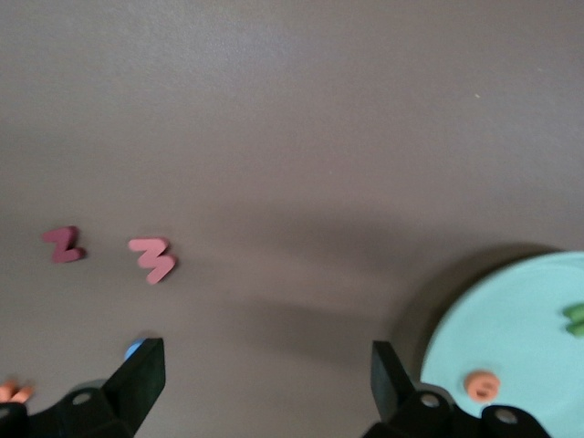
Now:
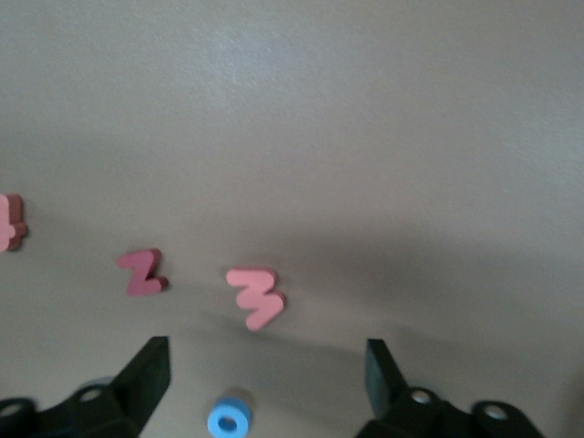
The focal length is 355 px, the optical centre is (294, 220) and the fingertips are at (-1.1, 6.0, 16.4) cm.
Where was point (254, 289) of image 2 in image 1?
[150, 253]
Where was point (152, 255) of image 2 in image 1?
[71, 231]
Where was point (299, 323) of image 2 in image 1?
[188, 277]
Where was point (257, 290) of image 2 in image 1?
[153, 254]
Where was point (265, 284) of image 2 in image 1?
[159, 249]
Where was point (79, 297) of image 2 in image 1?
[13, 267]
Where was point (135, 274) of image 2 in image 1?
[57, 246]
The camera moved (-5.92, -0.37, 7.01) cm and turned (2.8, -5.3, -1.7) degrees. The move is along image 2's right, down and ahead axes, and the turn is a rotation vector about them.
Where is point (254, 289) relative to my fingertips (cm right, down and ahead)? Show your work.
Match in image 1: (150, 253)
Lens distortion: small
Without the rotation = (150, 253) rotated by (-2.8, 5.3, 1.7) degrees = (185, 266)
Disparity in x = 185 - 254 = -69 px
Pixels from centre = 185 - 294 = -109 px
Depth = (focal length * move right - pixels from centre * move ahead) / disparity = (355 * (-5.92) - (-109) * 7.01) / (-69) = (-2101.6 - (-764.09)) / (-69) = -1337.51 / (-69) = 19.4 cm
Right of the camera = (x - centre x) * depth / focal length = (254 - 294) * 19.4 / 355 = -2.2 cm
Down from the camera = (y - centre y) * depth / focal length = (289 - 220) * 19.4 / 355 = 3.8 cm
Offset = (right, down, depth) - fingertips = (-2.2, 3.8, 19.4) - (-1.1, 6.0, 16.4) = (-1.1, -2.2, 3.0) cm
Would the fingertips close on that exact spot? no
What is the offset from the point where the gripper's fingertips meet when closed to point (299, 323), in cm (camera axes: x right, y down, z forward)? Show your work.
Match in image 1: (188, 277)
Lens distortion: small
Without the rotation = (188, 277) rotated by (-2.8, 5.3, 1.7) degrees = (220, 291)
Disparity in x = 220 - 299 = -79 px
Pixels from centre = 220 - 294 = -74 px
Depth = (focal length * move right - pixels from centre * move ahead) / disparity = (355 * (-5.92) - (-74) * 7.01) / (-79) = (-2101.6 - (-518.74)) / (-79) = -1582.86 / (-79) = 20.0 cm
Right of the camera = (x - centre x) * depth / focal length = (299 - 294) * 20.0 / 355 = 0.3 cm
Down from the camera = (y - centre y) * depth / focal length = (323 - 220) * 20.0 / 355 = 5.8 cm
Offset = (right, down, depth) - fingertips = (0.3, 5.8, 20.0) - (-1.1, 6.0, 16.4) = (1.4, -0.2, 3.6) cm
Would the fingertips close on that exact spot? no
